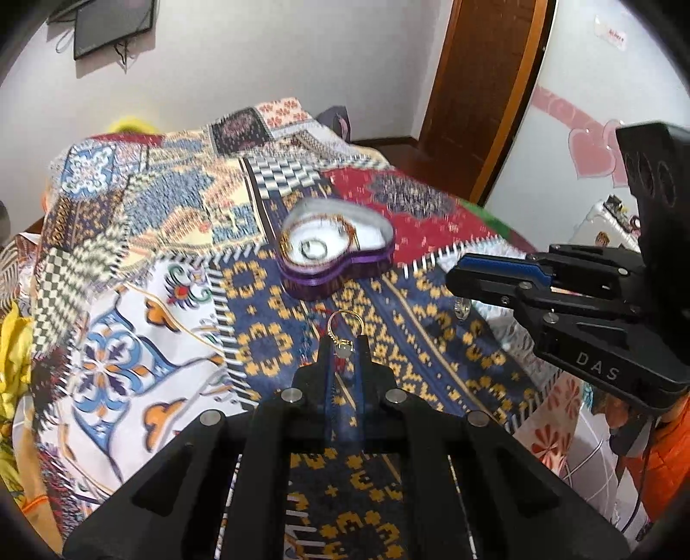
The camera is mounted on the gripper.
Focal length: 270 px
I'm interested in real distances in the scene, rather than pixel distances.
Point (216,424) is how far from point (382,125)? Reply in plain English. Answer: Straight-line distance, point (382,125) to point (216,424): 210.3 cm.
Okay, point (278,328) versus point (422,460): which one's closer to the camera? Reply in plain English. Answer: Measured from the camera, the closer of point (278,328) and point (422,460) is point (422,460).
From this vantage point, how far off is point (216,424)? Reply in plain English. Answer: Seen from the camera, point (216,424) lies at a depth of 6.2 cm.
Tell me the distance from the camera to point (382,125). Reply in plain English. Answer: Relative to the camera, point (382,125) sits at a depth of 175.8 cm.
